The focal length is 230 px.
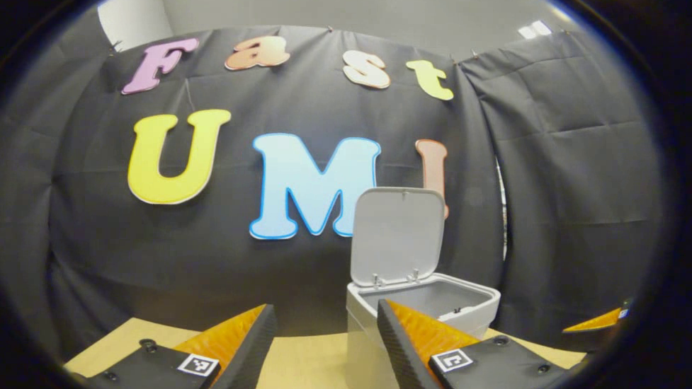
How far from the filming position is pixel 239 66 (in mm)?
722

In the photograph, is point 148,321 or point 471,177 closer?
point 148,321

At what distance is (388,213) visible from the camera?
0.474 metres

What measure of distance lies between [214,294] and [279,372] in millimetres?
332

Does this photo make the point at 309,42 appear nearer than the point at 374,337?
No

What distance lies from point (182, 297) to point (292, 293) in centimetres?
36.5

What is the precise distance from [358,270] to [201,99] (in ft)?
2.708

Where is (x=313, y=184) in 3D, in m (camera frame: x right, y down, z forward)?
(-0.101, -0.034, 0.697)

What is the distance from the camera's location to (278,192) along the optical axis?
656 mm

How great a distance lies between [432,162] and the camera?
0.875m

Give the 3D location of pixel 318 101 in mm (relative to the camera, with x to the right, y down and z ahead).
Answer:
(-95, -397, 779)

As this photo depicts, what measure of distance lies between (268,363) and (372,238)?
0.484 meters

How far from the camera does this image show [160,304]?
468 mm

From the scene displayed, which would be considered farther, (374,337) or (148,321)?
(148,321)

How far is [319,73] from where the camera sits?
80.7 cm

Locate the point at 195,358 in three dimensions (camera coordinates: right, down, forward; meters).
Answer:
(-0.059, 0.077, 0.053)

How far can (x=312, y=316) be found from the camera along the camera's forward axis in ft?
2.049

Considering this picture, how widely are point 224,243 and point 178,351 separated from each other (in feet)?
1.971

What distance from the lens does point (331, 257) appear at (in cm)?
67.3

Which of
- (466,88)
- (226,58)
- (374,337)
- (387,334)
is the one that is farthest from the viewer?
(466,88)

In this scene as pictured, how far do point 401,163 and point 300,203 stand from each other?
419 mm

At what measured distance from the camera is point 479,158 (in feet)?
3.171

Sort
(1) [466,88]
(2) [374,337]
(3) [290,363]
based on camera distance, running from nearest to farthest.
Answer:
1. (2) [374,337]
2. (3) [290,363]
3. (1) [466,88]
